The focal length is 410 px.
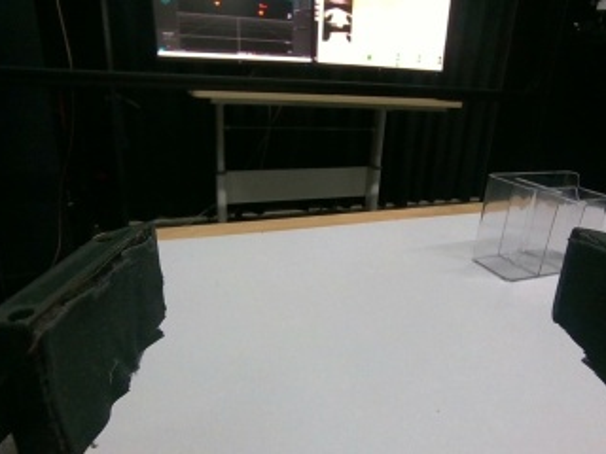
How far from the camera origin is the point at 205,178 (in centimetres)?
217.6

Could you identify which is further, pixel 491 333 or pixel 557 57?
pixel 557 57

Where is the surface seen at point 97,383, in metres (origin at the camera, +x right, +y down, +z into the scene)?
(-0.033, 0.026, 0.068)

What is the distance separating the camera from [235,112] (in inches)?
79.67

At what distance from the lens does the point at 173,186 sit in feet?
7.010

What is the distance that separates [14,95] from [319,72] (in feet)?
3.723

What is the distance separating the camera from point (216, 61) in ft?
5.424

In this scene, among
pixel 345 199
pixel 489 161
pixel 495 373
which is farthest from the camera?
pixel 345 199

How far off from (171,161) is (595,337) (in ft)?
7.097

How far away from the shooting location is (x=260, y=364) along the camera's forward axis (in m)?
0.286

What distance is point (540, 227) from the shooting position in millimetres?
406

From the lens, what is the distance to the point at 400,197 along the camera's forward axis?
105.83 inches

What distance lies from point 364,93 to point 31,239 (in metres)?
1.121

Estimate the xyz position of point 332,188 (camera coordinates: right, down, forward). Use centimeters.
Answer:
(14.7, -19.1, 203.2)

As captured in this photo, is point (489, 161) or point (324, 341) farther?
point (489, 161)

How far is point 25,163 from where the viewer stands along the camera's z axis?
48.14 inches

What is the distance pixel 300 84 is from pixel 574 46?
1.006 meters

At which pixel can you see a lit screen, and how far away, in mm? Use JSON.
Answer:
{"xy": [302, 31], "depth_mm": 1680}
